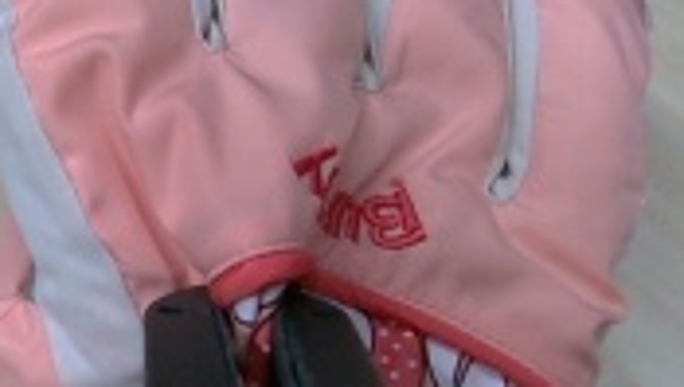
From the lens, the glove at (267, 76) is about 0.100 m away.
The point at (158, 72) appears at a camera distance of 0.097 m.
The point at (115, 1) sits 0.095 m from the camera.
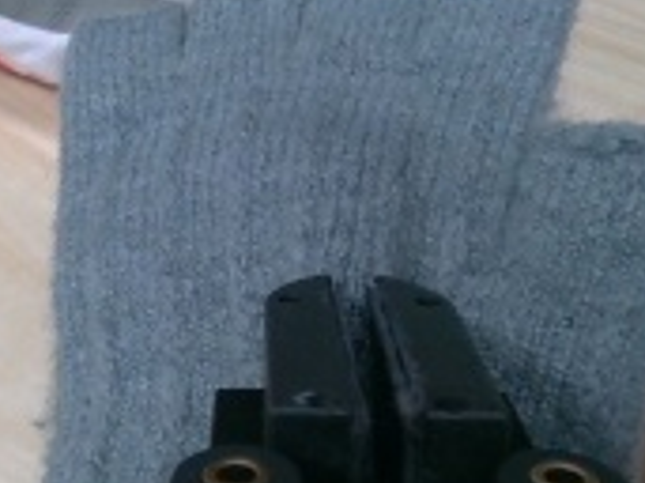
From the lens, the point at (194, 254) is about 0.142 m away.
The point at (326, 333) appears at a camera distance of 0.090 m.
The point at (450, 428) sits 0.072 m from the camera.
